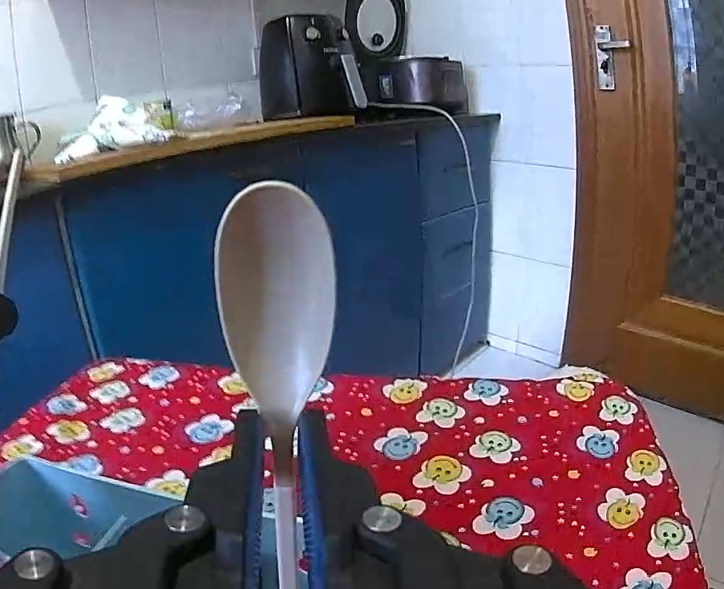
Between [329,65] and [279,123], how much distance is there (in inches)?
14.78

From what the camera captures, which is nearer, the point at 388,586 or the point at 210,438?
the point at 388,586

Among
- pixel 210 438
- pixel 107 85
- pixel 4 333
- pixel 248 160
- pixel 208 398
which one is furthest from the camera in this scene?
pixel 107 85

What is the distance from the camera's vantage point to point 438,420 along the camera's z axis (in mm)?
389

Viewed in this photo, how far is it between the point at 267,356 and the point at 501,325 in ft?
5.287

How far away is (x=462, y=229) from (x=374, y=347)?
45.2cm

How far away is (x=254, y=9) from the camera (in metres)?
1.287

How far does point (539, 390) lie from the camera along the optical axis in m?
0.421

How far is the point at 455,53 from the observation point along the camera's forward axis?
1.427m

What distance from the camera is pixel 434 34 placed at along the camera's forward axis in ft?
4.742

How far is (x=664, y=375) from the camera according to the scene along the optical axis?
49.31 inches

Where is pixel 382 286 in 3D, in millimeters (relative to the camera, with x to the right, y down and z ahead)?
(51, -18, 1199)

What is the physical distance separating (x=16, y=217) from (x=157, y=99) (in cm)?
72.4

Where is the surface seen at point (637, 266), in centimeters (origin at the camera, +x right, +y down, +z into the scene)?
(79.1, -7.8, 124.1)

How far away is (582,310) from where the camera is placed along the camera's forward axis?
1.393 meters

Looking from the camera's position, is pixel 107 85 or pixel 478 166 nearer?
pixel 107 85

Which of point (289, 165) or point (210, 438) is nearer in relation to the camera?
point (210, 438)

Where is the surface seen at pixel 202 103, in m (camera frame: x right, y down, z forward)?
(-0.431, -0.538, 1.253)

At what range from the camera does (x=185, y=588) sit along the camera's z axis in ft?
0.206

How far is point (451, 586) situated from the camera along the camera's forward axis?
64mm

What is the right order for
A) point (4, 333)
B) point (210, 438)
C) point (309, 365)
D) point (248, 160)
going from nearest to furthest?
1. point (309, 365)
2. point (4, 333)
3. point (210, 438)
4. point (248, 160)

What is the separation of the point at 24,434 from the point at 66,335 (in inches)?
12.99

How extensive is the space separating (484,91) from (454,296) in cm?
64.2
